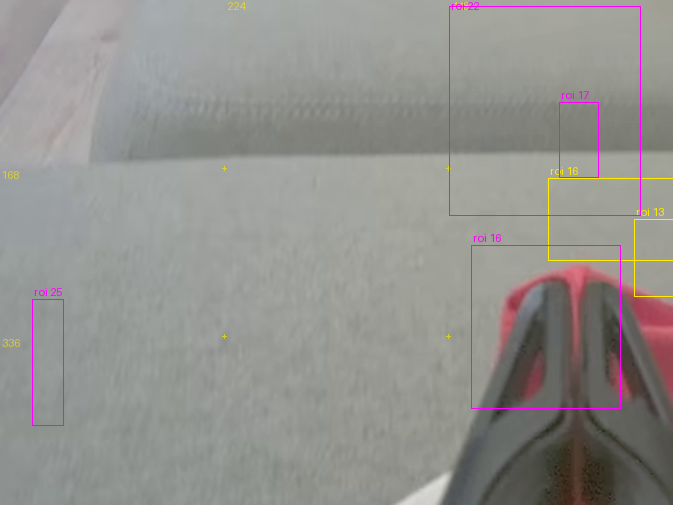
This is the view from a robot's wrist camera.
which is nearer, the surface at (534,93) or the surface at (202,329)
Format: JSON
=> {"value": "surface at (202,329)"}
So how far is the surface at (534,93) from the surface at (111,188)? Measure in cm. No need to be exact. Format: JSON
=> {"value_cm": 30}
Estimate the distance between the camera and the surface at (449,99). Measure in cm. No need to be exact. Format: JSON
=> {"value_cm": 52}
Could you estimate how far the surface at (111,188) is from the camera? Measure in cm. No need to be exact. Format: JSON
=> {"value_cm": 36}
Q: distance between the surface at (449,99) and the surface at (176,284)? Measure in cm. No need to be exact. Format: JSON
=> {"value_cm": 29}
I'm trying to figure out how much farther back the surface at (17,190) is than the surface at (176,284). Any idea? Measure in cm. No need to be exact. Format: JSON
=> {"value_cm": 7}
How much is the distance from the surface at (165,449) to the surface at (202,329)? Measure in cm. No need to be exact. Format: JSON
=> {"value_cm": 5}
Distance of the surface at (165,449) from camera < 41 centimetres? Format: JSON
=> {"value": true}
